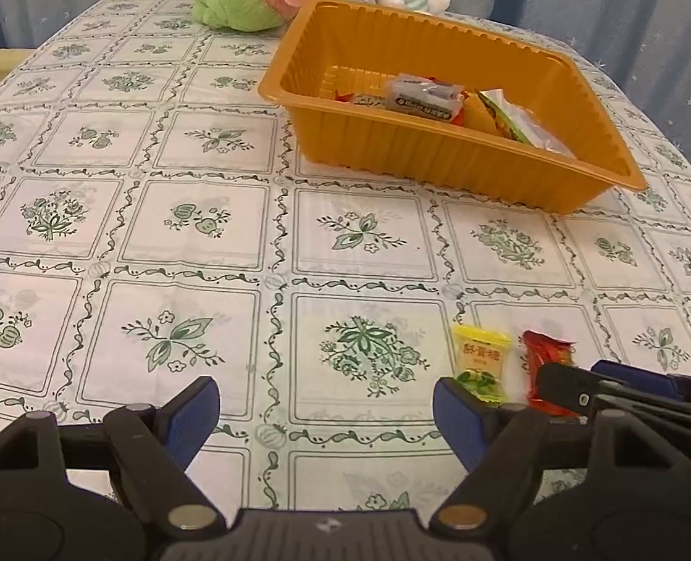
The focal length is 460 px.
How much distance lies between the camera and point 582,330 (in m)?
0.256

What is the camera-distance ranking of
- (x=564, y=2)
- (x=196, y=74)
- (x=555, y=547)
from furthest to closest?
(x=564, y=2), (x=196, y=74), (x=555, y=547)

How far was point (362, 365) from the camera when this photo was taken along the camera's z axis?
22.1 cm

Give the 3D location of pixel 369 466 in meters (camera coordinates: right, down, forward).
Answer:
(0.011, 0.080, 0.188)

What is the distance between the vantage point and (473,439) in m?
0.105

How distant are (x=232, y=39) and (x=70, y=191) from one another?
27.7 centimetres

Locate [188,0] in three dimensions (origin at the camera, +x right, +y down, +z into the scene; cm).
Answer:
(-22.0, -39.8, 53.9)

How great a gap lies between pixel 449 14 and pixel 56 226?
66.7 centimetres

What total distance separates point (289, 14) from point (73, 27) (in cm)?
28.9

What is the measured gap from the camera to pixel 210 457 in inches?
7.04

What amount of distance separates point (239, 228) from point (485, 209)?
17.0 cm

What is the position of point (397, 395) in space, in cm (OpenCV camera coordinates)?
(2.5, 5.4, 21.3)

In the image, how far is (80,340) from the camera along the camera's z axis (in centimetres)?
20.0

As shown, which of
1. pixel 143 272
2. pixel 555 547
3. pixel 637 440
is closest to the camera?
pixel 555 547

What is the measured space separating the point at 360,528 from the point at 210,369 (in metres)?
0.161

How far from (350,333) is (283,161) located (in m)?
0.145

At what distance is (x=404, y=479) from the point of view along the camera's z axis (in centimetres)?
18.6

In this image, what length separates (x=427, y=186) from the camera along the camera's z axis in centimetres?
32.0

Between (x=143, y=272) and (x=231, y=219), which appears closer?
(x=143, y=272)

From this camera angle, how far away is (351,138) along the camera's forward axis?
288 millimetres

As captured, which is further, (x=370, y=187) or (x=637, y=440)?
(x=370, y=187)

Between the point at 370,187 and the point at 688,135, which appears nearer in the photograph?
the point at 370,187

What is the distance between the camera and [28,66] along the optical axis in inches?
14.52
